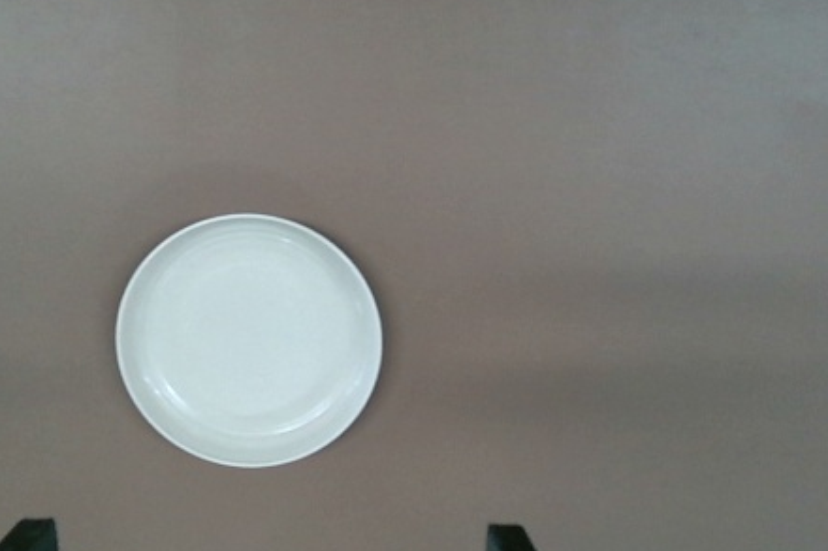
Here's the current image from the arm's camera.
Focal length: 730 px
### How far should the hand move laterally to line up with the beige plate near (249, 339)? No need to be exact.
left 45mm

### If the gripper moves 200mm in the direction it points, is it still short of the beige plate, or not? Return a boolean.
true

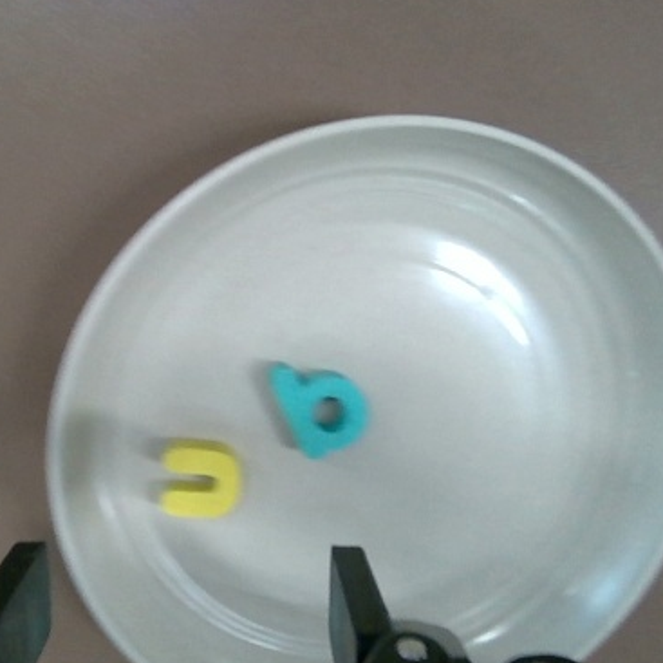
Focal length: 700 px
### How far should the hand move laterally to line up with the beige plate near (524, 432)? No need to be exact.
right 105mm

### If the gripper moves 50mm in the direction it points, is it still short of the beige plate, or not? Return a boolean.
true

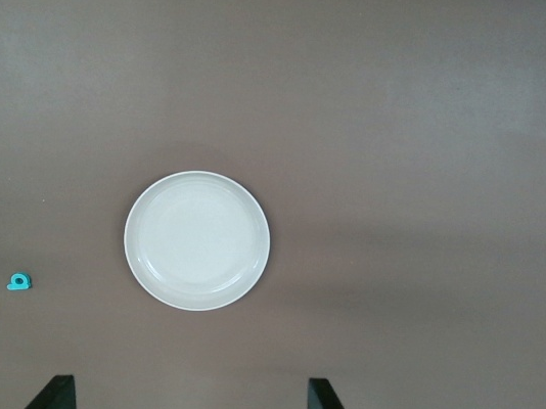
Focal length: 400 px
### If the gripper moves 950mm in the direction it points, is it still short of the beige plate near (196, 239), or not? Return a boolean.
false

